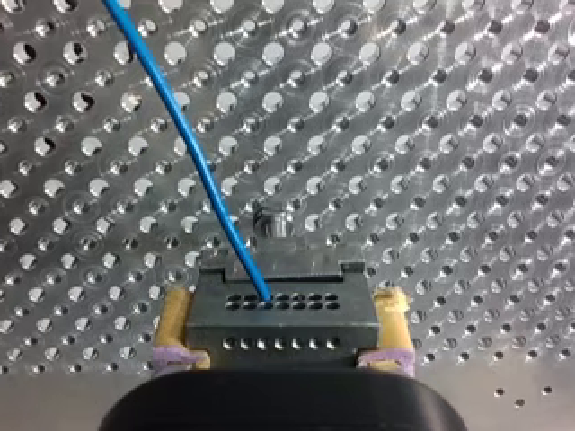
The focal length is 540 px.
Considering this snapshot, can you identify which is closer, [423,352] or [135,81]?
[135,81]

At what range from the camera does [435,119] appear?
0.24 meters

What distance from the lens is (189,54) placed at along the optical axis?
22.2 centimetres

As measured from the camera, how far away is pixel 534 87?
0.24m

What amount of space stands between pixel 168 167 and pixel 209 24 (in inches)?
2.60

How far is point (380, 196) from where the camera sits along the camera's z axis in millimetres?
259

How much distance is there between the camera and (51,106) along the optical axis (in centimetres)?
22.8

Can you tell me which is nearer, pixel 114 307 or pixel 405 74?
pixel 405 74

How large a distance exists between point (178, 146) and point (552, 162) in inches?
6.79

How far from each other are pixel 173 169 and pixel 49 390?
15.7cm

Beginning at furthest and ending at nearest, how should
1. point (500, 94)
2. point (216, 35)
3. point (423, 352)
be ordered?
point (423, 352) → point (500, 94) → point (216, 35)

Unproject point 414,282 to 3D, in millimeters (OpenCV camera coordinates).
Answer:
(66, 35, 284)

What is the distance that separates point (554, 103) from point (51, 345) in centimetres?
27.6

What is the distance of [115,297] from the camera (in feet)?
0.91

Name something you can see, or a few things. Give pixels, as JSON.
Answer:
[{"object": "connector", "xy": [281, 325]}]

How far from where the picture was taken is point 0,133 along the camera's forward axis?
232mm

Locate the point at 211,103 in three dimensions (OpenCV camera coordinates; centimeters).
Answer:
(-3.3, -4.8, 23.2)

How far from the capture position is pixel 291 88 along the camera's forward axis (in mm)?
231
